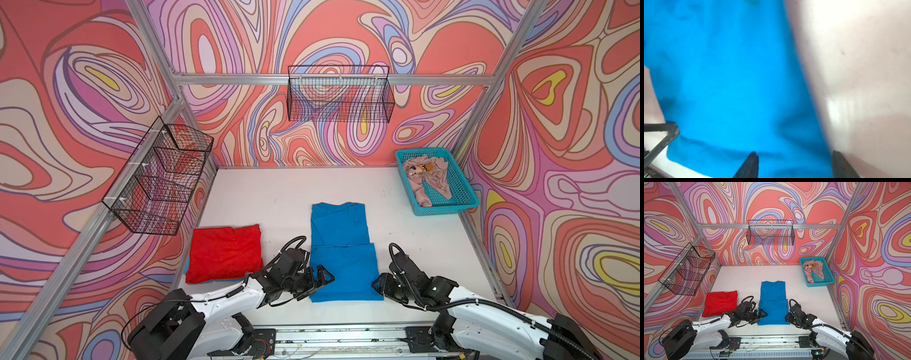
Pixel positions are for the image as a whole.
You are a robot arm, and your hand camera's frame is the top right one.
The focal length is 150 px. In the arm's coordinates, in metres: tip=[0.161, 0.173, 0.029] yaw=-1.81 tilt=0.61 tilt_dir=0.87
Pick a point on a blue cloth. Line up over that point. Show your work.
Blue cloth: at (717, 57)
Spot straight below the gripper: (806, 142)
Offset right in the picture ≈ -0.062 m
Offset up in the picture ≈ 0.058 m
Picture right, in the arm's axes = (cos(yaw), sin(yaw)) = (cos(-1.81), sin(-1.81)) = (-0.237, -0.972)
Picture up, in the arm's axes = (-sin(yaw), cos(yaw)) = (0.972, -0.237)
Move = offset right · picture right + offset up · picture up = -0.062 · (-0.237, -0.972) + 0.058 · (0.972, -0.237) = (0.071, 0.047) m
New position = tip + move = (0.161, 0.173) + (0.071, 0.047) = (0.232, 0.220) m
Length of the move = √(0.071² + 0.047²) = 0.085 m
Already lined up (within 0.02 m)? 0.085 ≥ 0.02, so no
